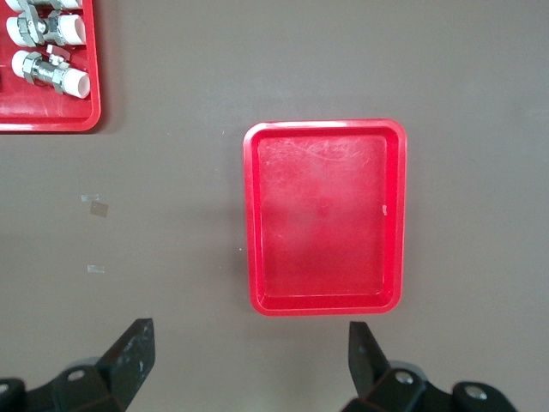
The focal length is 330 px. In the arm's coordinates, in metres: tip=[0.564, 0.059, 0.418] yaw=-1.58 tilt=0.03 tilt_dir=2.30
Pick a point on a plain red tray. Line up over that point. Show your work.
Plain red tray: pixel (326, 219)
Going straight down, the gripper lands at: (272, 209)
Gap right in the image ≈ 0.093 m
Gap up in the image ≈ -0.018 m
Image right, in the arm's axes = (cos(yaw), sin(yaw)) = (cos(-1.58), sin(-1.58)) = (-0.009, -1.000)
Image up, in the arm's axes = (-sin(yaw), cos(yaw)) = (1.000, -0.009)
Move = gap right × image right + gap up × image up = 0.093 × (-0.009, -1.000) + (-0.018) × (1.000, -0.009) = (-0.019, -0.093) m
Goal = tip + move = (0.564, 0.059) + (-0.019, -0.093) = (0.545, -0.034) m
Length of the move = √((-0.019)² + (-0.093)²) = 0.095 m
Lined up already (within 0.02 m)? 0.095 ≥ 0.02, so no
